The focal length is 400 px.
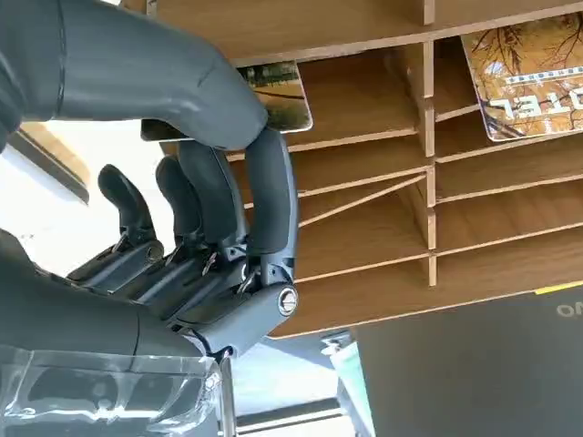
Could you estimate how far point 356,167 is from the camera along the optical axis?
16.1 cm

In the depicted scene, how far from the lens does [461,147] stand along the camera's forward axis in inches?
6.58

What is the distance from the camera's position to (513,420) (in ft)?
0.842

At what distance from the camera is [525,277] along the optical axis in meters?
0.219

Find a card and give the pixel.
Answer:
[276,91]

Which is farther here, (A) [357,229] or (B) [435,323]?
(B) [435,323]

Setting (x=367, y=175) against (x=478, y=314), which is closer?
(x=367, y=175)

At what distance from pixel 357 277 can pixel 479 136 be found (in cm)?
9.4

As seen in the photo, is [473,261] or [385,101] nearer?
[385,101]

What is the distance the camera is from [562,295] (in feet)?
0.961

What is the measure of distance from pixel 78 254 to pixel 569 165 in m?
0.360

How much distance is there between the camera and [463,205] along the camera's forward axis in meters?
0.205

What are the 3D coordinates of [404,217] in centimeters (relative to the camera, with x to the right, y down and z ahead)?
(5.7, -0.1, 20.5)

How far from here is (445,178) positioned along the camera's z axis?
0.178m

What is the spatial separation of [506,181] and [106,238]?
0.990 ft

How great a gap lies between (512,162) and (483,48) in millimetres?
52

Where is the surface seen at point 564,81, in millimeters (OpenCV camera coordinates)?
(104, -53, 158)

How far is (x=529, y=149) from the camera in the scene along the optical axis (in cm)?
18.3
